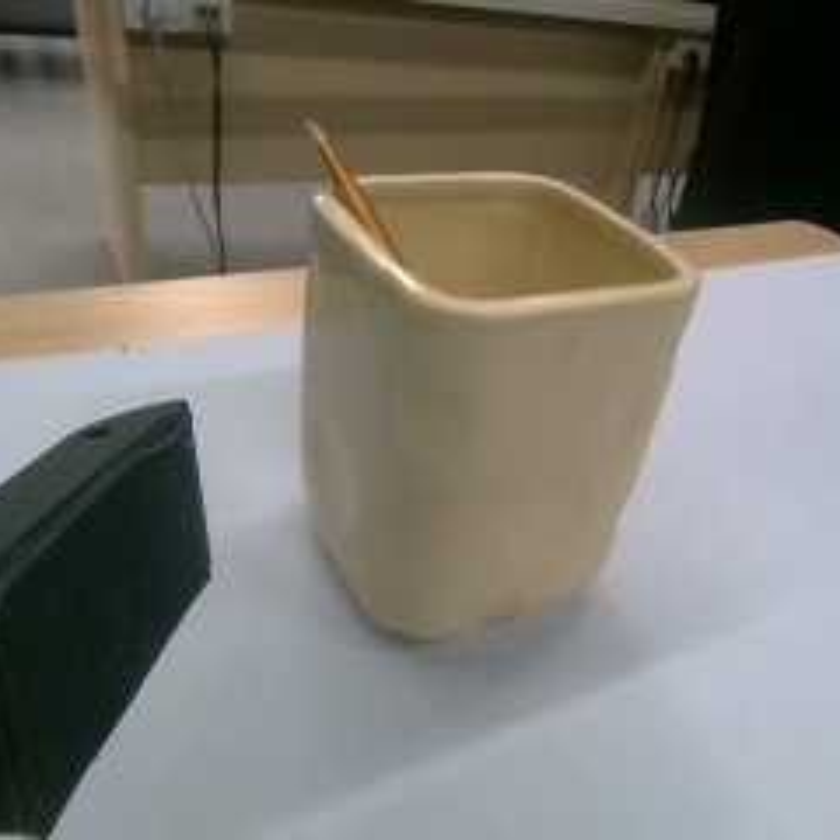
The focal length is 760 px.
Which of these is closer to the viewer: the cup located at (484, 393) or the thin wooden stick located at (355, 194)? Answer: the cup
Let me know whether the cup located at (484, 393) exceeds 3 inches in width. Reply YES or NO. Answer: YES
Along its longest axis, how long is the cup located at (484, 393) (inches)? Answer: 5.5 inches
